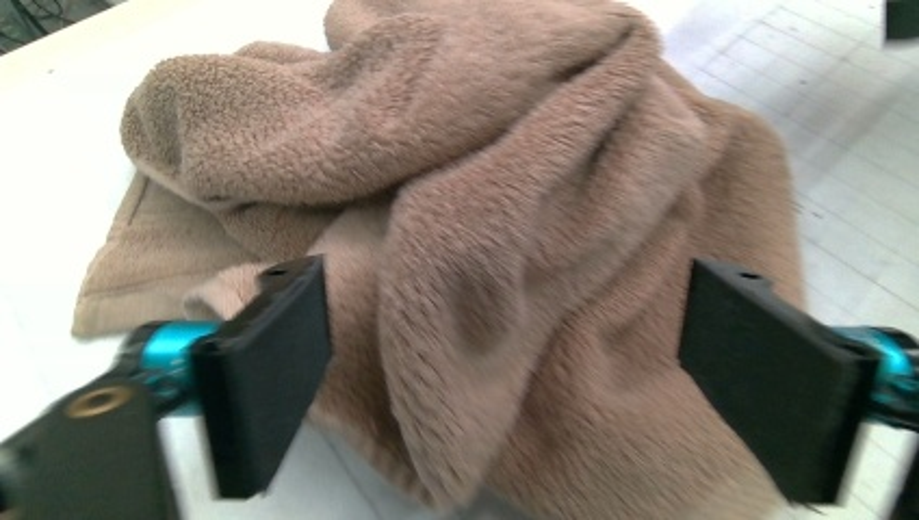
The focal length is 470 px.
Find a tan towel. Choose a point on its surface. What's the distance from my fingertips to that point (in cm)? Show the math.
Where the fingertips would meet: pixel (499, 291), depth: about 11.4 cm
Tan towel: pixel (486, 154), depth: about 12.9 cm
Forward = object depth - fingertip depth = 12.9 - 11.4 = 1.5 cm
Right of the fingertips: about -0.2 cm
Down from the fingertips: about -3.6 cm
Total distance = sqrt(forward^2 + right^2 + down^2) = sqrt(1.5^2 + (-0.2)^2 + (-3.6)^2) = 3.9 cm
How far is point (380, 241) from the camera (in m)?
0.136
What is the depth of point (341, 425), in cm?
12.6
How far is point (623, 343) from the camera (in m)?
0.154
